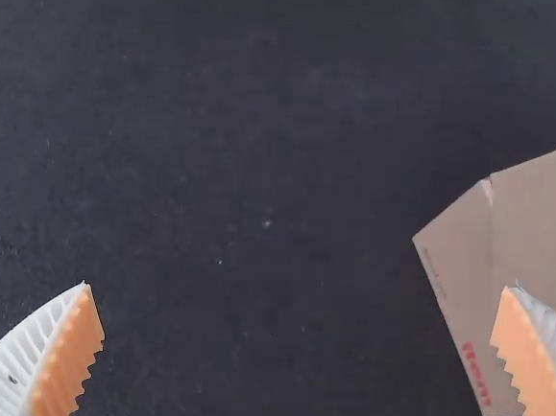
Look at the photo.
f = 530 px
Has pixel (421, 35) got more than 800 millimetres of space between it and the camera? nope
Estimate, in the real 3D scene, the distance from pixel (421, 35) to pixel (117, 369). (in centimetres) approx. 33.6 centimetres
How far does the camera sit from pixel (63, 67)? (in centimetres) approx. 32.8 centimetres
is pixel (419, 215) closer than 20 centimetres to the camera nope
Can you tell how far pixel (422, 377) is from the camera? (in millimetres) approx. 293 millimetres
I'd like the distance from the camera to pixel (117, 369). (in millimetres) approx. 264 millimetres
